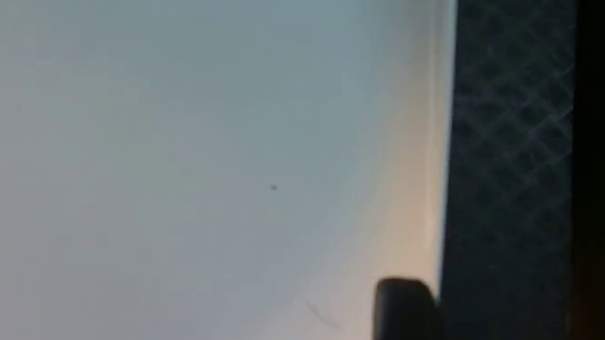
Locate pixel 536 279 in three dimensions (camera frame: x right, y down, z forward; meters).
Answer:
(0.077, 0.036, 0.277)

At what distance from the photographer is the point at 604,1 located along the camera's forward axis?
27.8 centimetres

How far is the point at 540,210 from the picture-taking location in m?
0.280

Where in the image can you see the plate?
[51,103]

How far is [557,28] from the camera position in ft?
0.952

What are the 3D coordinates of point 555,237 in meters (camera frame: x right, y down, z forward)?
(0.084, 0.022, 0.279)

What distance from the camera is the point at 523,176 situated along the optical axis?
28.2 centimetres

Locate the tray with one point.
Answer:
(173, 99)

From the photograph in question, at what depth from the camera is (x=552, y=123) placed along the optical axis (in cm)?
28.5

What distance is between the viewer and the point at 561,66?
288 millimetres

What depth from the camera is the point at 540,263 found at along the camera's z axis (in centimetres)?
27.8

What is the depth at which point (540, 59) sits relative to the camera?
289 mm
